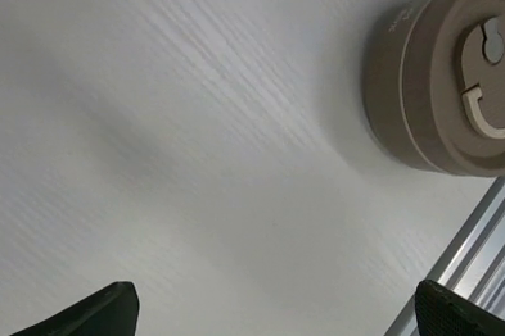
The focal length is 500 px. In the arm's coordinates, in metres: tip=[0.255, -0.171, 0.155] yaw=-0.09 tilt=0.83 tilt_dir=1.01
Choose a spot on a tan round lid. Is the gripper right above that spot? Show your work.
Tan round lid: at (463, 73)
Spot straight below the gripper: (159, 229)
Offset right in the image ≈ 0.159 m
Offset up in the image ≈ 0.085 m
Image right, in the arm's axes = (cos(yaw), sin(yaw)) = (cos(-0.09), sin(-0.09)) = (0.996, -0.090)
Image up, in the arm's axes = (-sin(yaw), cos(yaw)) = (0.090, 0.996)
Move = offset right × image right + offset up × image up = 0.159 × (0.996, -0.090) + 0.085 × (0.090, 0.996) = (0.166, 0.070) m
Goal = tip + move = (0.255, -0.171) + (0.166, 0.070) = (0.421, -0.101) m
Length of the move = √(0.166² + 0.070²) = 0.180 m
Lined up (within 0.02 m)? 0.180 ≥ 0.02, so no
